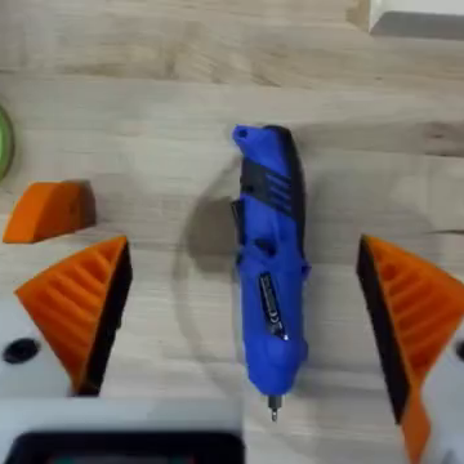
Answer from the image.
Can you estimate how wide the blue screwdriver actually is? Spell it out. Five centimetres
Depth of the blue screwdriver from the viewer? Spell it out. Thirty-four centimetres
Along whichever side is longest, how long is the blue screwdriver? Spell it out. Twenty-one centimetres
